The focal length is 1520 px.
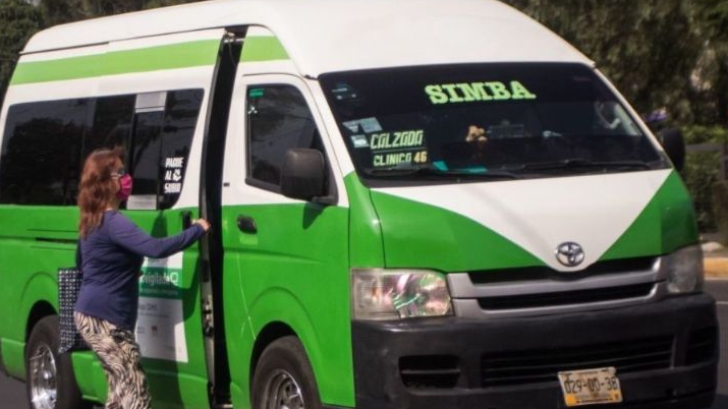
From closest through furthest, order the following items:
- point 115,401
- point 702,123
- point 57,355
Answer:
point 115,401
point 57,355
point 702,123

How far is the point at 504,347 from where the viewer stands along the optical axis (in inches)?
278

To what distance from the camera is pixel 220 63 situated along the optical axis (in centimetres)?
863

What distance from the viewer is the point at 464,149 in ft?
25.4

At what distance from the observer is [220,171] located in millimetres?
8551

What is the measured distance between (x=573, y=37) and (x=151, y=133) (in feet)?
88.8

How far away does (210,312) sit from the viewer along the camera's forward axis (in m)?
8.50

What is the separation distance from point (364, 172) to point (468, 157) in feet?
1.97

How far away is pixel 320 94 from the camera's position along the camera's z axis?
25.8 feet

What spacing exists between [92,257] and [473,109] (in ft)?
7.60

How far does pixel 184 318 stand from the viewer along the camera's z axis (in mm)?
8686

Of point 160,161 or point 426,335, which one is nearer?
point 426,335

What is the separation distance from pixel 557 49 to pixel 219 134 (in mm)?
1962

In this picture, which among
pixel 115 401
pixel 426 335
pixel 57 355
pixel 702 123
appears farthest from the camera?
pixel 702 123

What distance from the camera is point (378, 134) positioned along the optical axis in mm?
7707

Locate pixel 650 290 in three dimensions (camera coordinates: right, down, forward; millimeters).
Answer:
(1412, 425, 7521)

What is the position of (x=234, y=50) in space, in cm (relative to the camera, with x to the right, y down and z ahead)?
(-74, -88, 864)

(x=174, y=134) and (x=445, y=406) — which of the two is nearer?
(x=445, y=406)

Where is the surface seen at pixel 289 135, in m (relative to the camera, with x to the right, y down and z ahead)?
(-0.39, -0.36, 8.06)

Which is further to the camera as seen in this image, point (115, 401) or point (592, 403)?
point (115, 401)

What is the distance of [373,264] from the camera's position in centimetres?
714

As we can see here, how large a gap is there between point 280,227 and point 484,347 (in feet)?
4.55

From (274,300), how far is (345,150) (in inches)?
35.9
